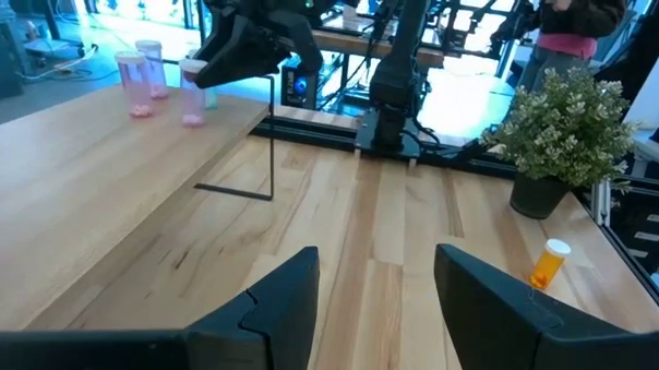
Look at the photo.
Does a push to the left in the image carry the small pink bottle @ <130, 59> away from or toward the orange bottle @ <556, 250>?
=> away from
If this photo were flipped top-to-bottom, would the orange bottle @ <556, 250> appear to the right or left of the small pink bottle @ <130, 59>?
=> right
